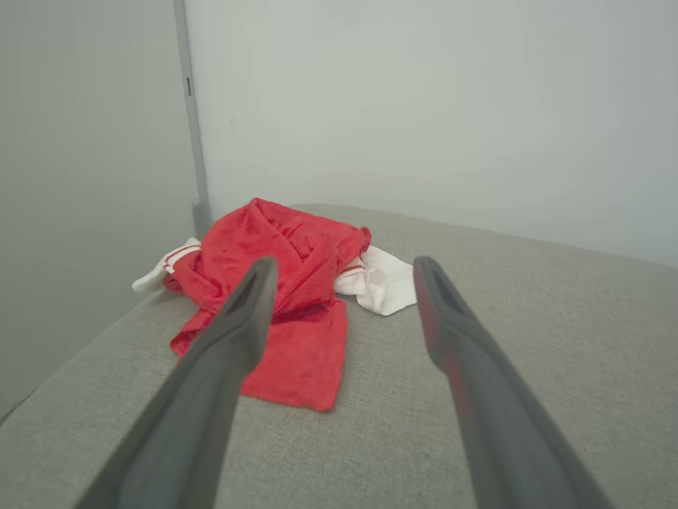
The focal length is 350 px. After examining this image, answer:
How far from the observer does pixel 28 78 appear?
1.567ft

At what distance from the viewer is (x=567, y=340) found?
28.9 cm

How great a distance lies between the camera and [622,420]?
0.225 meters

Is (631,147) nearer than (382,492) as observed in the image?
No

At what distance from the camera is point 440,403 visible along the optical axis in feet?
0.792

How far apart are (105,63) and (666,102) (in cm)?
91.1

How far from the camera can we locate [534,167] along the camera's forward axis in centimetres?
59.5

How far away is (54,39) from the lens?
495 mm

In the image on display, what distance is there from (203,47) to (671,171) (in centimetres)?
90.6

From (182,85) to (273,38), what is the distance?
0.225m

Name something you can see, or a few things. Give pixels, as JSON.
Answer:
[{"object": "garment", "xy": [281, 283]}]

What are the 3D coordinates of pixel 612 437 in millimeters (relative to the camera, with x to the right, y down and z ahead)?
(181, 122, 216)

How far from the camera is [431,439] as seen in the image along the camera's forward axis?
0.729 feet

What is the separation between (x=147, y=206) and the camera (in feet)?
2.407

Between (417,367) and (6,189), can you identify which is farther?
(6,189)

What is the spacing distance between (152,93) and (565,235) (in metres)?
0.839

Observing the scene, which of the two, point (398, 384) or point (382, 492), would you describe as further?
point (398, 384)

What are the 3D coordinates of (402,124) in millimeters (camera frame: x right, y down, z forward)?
(121, -247, 645)
